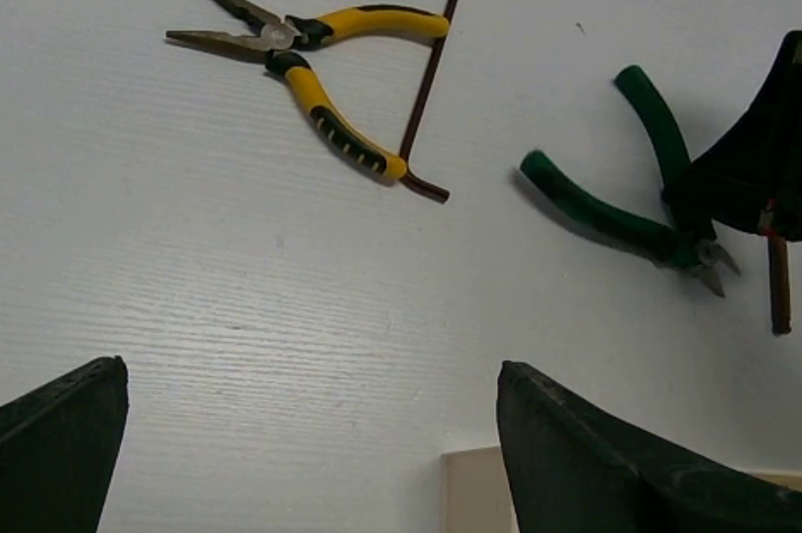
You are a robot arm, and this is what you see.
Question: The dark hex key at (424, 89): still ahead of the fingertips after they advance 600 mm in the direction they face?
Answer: No

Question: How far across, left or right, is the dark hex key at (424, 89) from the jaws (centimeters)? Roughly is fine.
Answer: The left/right displacement of the dark hex key at (424, 89) relative to the tool tip is 6 cm to the right.

